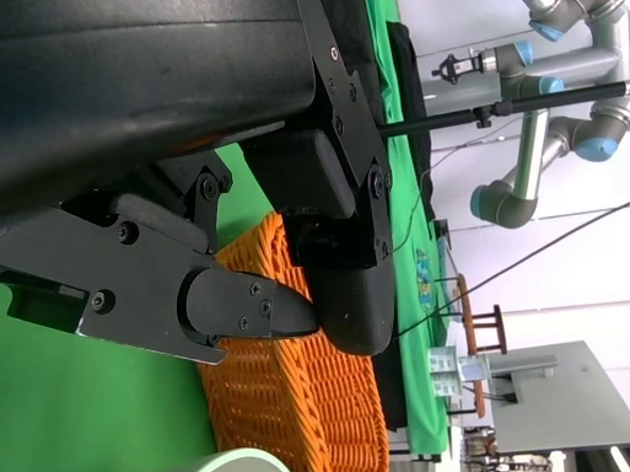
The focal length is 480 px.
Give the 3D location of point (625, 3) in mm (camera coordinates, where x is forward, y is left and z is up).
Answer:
(1357, -900, 674)

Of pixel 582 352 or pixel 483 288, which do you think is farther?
pixel 483 288

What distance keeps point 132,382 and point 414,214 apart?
82.3 cm

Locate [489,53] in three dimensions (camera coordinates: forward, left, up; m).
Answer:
(1.317, -0.483, 0.506)

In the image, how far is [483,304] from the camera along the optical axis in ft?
6.444

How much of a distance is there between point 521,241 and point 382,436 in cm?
163.7

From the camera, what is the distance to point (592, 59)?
143.7 centimetres

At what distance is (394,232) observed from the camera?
909mm

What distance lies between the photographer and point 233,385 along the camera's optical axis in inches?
12.84

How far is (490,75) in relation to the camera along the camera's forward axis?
150.5 centimetres

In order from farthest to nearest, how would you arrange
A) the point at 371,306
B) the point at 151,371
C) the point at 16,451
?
the point at 151,371, the point at 16,451, the point at 371,306

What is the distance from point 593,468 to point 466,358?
4650 mm

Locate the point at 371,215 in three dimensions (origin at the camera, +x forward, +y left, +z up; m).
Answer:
(0.147, -0.017, 0.006)

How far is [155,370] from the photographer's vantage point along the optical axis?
30.1 centimetres

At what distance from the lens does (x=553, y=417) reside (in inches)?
49.73

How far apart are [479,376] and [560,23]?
3.566 ft

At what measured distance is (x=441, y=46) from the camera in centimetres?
171.6

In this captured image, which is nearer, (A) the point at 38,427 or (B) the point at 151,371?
(A) the point at 38,427

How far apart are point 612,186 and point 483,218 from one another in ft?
2.084

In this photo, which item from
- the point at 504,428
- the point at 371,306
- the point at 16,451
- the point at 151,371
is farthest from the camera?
the point at 504,428

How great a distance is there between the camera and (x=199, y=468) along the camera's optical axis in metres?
0.168

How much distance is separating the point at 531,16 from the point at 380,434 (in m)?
1.406

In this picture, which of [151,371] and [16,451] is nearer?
[16,451]
